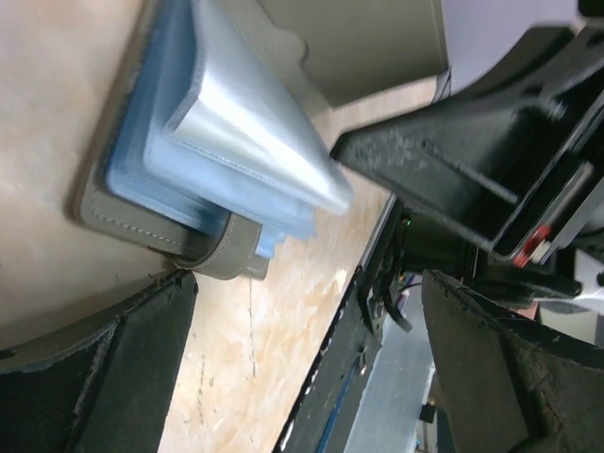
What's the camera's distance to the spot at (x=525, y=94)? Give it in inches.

6.4 in

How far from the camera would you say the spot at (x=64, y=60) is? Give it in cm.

10.4 cm

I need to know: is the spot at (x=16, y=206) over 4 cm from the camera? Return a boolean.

true

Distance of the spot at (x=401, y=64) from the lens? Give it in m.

0.194 m

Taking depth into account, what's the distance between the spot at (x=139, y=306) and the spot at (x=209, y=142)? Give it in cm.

5.1 cm

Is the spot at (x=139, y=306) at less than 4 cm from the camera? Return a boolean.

false

